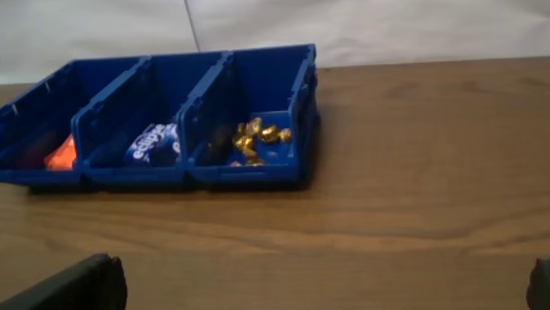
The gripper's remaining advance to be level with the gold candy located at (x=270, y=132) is 32.4 cm.
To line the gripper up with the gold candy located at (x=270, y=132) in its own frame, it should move 7.0 cm left and 14.9 cm down.
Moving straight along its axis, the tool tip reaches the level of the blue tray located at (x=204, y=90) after 29.0 cm.
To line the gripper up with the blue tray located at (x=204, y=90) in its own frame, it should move 12.1 cm left and 8.6 cm down.
